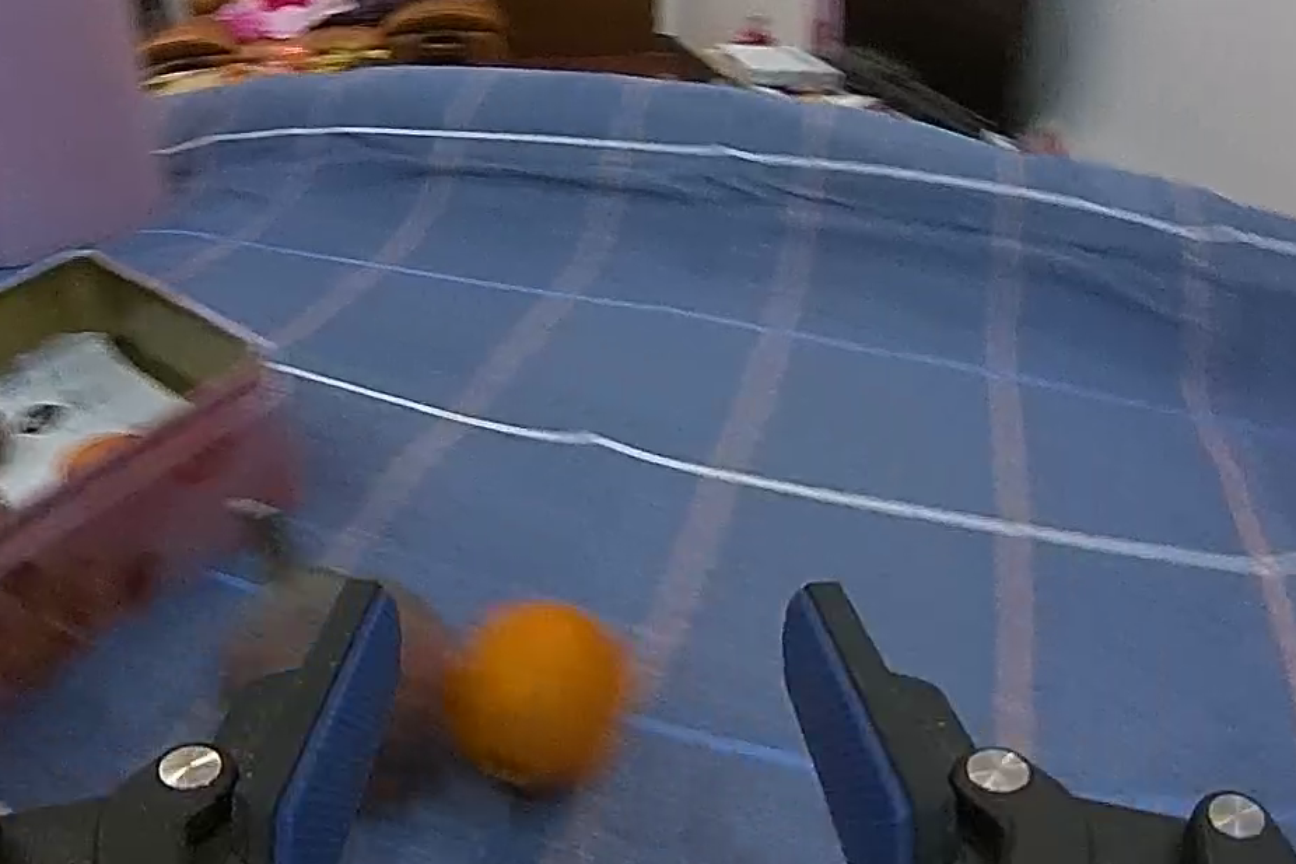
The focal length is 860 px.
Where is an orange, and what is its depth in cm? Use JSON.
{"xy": [542, 679], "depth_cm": 16.0}
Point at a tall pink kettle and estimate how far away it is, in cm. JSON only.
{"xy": [52, 142], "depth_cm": 39.3}
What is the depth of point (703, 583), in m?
0.219
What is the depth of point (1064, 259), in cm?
31.7
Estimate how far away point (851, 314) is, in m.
0.332
